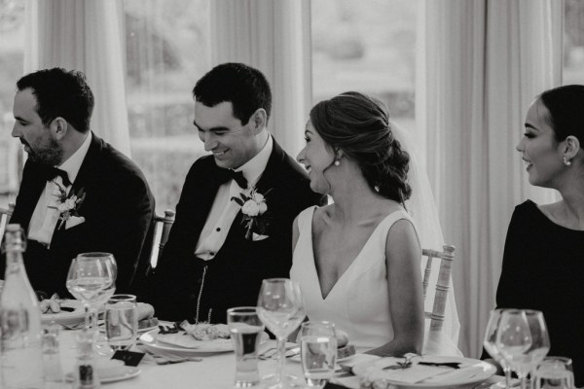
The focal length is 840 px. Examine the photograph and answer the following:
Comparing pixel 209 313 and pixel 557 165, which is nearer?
pixel 557 165

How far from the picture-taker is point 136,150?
5301mm

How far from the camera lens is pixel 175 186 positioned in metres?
5.22

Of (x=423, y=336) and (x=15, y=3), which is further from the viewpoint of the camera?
(x=15, y=3)

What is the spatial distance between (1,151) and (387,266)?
3.84 meters

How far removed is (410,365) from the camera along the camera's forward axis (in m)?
1.95

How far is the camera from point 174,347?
2215 mm

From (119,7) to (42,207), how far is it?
1.81 meters

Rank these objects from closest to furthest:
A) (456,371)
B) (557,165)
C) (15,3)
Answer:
1. (456,371)
2. (557,165)
3. (15,3)

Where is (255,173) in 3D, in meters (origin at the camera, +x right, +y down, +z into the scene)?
(-0.14, -0.08, 3.34)

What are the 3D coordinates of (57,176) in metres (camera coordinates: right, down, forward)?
(-1.06, -0.08, 3.82)

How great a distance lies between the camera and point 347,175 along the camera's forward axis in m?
2.81

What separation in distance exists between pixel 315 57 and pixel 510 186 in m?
1.34

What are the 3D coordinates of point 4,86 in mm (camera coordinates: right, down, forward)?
(-1947, -735, 5707)

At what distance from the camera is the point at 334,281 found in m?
2.79

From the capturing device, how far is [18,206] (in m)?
4.02

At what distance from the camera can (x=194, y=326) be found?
2.29 meters

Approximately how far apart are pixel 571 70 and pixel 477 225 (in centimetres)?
86

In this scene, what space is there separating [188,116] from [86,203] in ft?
5.34

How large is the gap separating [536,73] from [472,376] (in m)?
2.44

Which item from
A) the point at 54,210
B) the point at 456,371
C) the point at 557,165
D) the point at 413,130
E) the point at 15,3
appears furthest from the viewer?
the point at 15,3

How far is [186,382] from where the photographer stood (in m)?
1.95

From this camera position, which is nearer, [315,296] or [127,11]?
[315,296]
